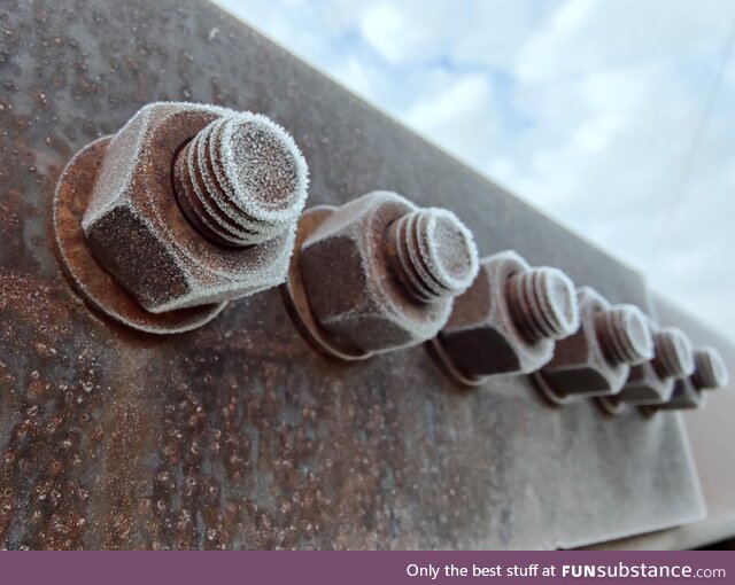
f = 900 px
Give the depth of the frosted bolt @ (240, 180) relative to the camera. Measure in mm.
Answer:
169
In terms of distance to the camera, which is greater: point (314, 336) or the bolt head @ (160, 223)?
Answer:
point (314, 336)
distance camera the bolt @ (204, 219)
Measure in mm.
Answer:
171
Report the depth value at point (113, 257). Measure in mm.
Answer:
182
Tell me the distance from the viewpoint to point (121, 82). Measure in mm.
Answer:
207
